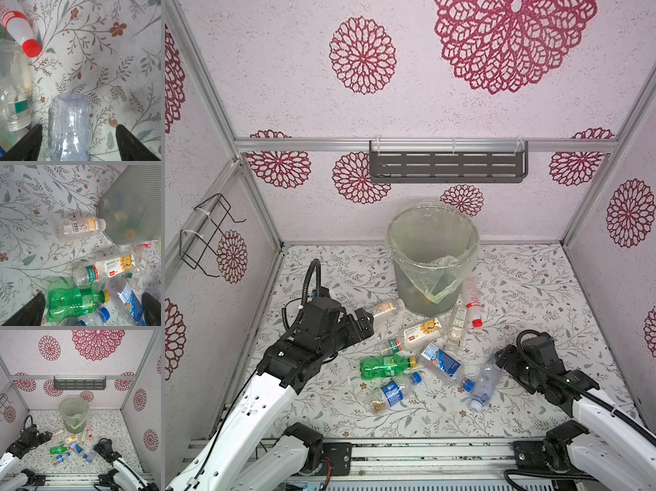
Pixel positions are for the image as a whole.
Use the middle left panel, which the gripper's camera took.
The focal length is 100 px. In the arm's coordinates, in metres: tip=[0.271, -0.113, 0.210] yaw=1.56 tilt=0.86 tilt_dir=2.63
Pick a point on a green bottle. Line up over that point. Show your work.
Green bottle: at (73, 303)
Where the gripper would land: (54, 281)
Error right in the picture ≈ 0.035 m
Error up in the picture ≈ -0.042 m
Picture right, in the arm's axes = (cos(yaw), sin(yaw)) = (cos(1.56), sin(1.56)) = (0.011, 1.000)
Picture up, in the arm's axes = (-sin(yaw), cos(yaw)) = (-1.000, 0.011)
Move = error right · picture right + error up · picture up = 0.035 · (0.011, 1.000) + (-0.042) · (-1.000, 0.011) = (0.042, 0.035) m
Target = tip + move = (0.271, -0.113) + (0.042, 0.035) = (0.313, -0.078) m
Distance to move = √(0.042² + 0.035²) = 0.055 m
Lined up before the move (within 0.02 m)? 0.055 ≥ 0.02, so no
